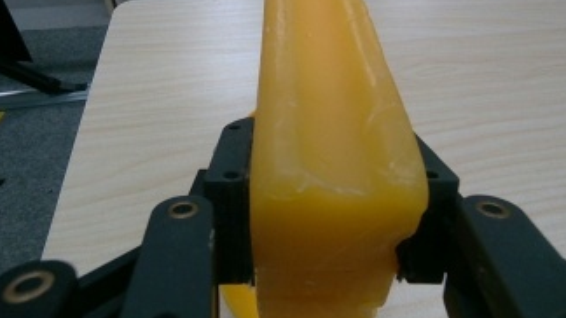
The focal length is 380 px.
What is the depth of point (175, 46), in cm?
33.8
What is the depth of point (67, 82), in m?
1.19
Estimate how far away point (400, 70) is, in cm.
31.8
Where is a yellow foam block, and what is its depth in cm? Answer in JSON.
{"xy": [338, 180], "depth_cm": 6.7}
